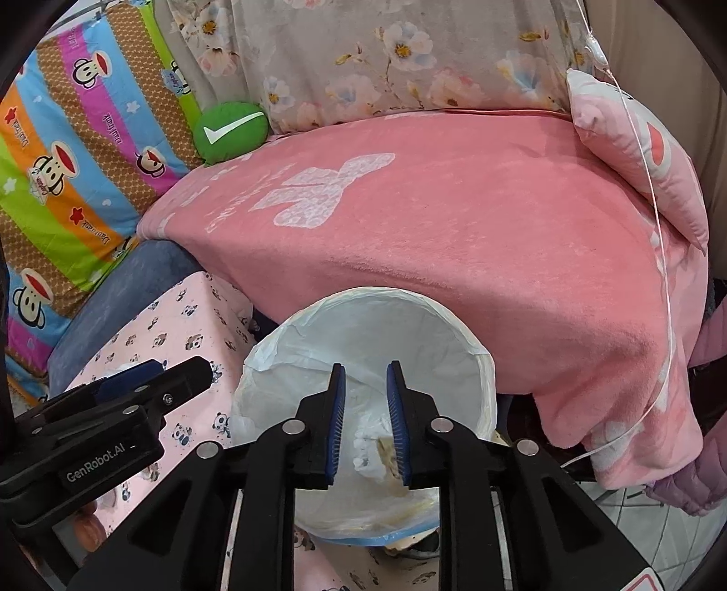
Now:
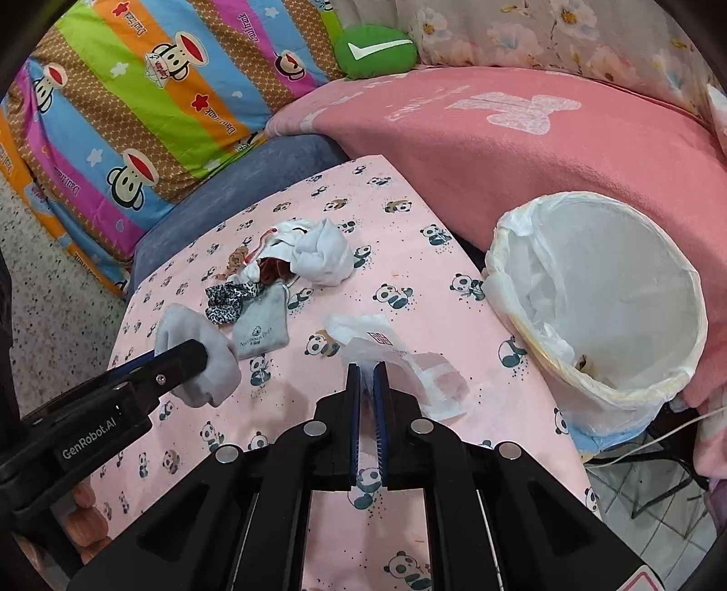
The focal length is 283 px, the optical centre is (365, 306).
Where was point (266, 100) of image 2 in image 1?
[132, 204]
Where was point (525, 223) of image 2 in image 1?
[269, 354]
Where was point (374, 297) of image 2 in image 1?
[172, 435]
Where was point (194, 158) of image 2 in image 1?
[78, 272]
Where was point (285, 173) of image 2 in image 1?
[146, 287]
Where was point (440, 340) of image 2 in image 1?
hidden
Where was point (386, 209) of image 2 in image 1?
[186, 346]
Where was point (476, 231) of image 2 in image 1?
hidden
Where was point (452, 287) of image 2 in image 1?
[214, 426]
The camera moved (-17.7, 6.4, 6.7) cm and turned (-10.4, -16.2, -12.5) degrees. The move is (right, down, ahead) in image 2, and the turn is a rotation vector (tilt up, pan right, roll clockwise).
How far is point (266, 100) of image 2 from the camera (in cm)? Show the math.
In image 1: (132, 204)
Lens distortion: too large to triangulate
Depth ≈ 81.0 cm
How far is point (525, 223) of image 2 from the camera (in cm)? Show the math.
In image 1: (269, 354)
Lens distortion: too large to triangulate
Depth ≈ 23.5 cm
